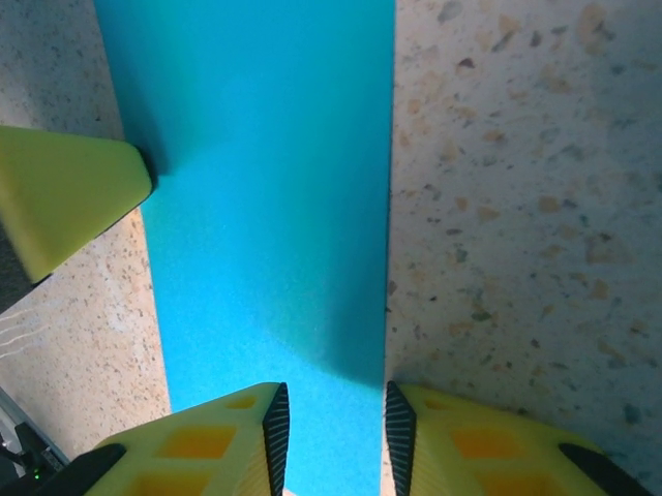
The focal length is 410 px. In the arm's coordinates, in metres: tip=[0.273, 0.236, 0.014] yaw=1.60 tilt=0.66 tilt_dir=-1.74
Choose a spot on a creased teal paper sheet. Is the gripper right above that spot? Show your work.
Creased teal paper sheet: at (256, 102)
Spot straight below the gripper: (357, 385)
Offset right in the picture ~ -0.027 m
Offset up in the picture ~ 0.066 m
Picture right, in the arm's axes = (cos(yaw), sin(yaw)) = (cos(1.60), sin(1.60)) = (-0.029, 1.000)
Picture up, in the arm's axes = (-sin(yaw), cos(yaw)) = (-1.000, -0.029)
Move = offset right * picture right + offset up * picture up = -0.027 * (-0.029, 1.000) + 0.066 * (-1.000, -0.029) = (-0.065, -0.029) m
New position = tip + move = (0.273, 0.236) + (-0.065, -0.029) = (0.208, 0.207) m
Distance to move = sqrt((-0.065)**2 + (-0.029)**2) = 0.071 m
Lined up (within 0.02 m)? 0.071 >= 0.02, so no
